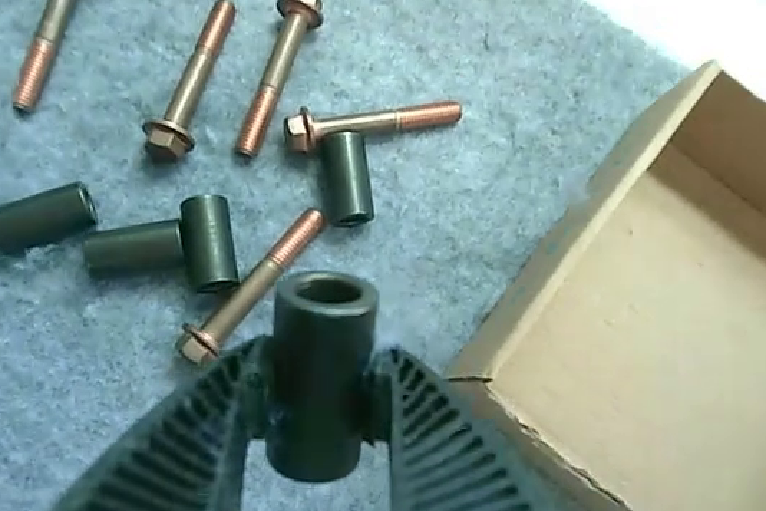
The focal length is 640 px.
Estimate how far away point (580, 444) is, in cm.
24.9
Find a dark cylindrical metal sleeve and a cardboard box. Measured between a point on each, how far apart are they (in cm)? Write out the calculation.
Dark cylindrical metal sleeve: pixel (320, 349), depth ≈ 11.7 cm
Cardboard box: pixel (631, 361), depth ≈ 26.0 cm
Offset across the image ≈ 12.2 cm
Depth offset = 26.0 − 11.7 = 14.3 cm
Distance = √(offset across the image² + depth offset²) = √(12.2² + 14.3²) = 18.8 cm
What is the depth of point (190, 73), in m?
0.261
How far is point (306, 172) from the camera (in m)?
0.266
